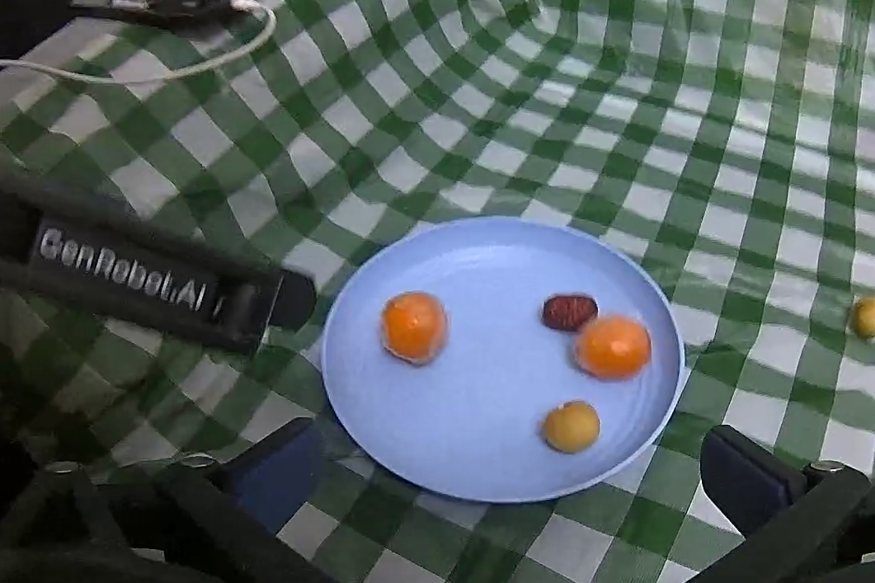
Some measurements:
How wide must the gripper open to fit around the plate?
About 19.7 centimeters
